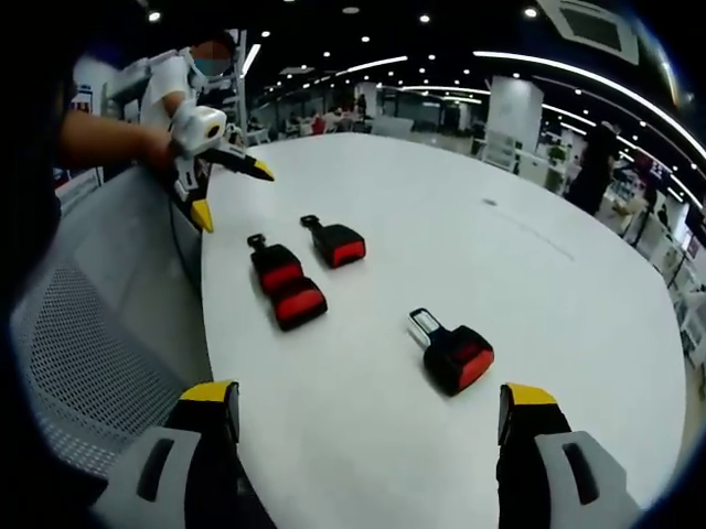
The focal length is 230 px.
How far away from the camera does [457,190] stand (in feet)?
1.94

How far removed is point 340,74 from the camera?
4.52 m

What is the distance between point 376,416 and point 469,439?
83 mm

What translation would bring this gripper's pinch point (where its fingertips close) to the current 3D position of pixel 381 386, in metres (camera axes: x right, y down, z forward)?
(0.015, 0.037, 0.061)

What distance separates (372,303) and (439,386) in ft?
0.39

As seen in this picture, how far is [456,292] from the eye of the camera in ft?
0.91

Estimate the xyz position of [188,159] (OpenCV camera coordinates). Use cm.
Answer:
(-25.7, -17.1, 25.0)

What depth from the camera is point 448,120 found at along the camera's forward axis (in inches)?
175.53

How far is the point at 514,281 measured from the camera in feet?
0.97

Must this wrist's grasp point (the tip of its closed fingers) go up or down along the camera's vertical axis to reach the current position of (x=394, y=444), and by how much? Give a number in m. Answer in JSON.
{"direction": "down", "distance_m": 0.072}

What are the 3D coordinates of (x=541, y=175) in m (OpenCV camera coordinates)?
(2.892, -1.552, 2.660)

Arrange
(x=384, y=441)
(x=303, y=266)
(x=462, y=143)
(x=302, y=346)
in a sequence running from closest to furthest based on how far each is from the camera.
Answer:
(x=384, y=441) < (x=302, y=346) < (x=303, y=266) < (x=462, y=143)

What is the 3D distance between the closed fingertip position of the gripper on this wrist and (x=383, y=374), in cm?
7.8

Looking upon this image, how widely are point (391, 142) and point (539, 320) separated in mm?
1326

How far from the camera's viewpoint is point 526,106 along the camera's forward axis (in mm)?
2891

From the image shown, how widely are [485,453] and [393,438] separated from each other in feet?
0.27

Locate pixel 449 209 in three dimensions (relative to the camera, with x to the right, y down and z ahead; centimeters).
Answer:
(19.8, -13.9, 47.6)

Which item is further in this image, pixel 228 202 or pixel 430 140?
pixel 430 140

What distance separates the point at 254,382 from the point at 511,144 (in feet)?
13.72

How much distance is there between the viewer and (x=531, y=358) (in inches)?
7.72

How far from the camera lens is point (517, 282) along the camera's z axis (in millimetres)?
295

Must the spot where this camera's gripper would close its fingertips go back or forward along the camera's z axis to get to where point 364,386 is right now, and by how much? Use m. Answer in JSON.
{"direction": "forward", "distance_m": 0.061}

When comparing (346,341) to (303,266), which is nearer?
(346,341)

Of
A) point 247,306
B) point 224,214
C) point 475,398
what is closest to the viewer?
point 475,398

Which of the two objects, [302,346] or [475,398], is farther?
[302,346]

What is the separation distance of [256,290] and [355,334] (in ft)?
0.46

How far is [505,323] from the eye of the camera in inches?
9.36
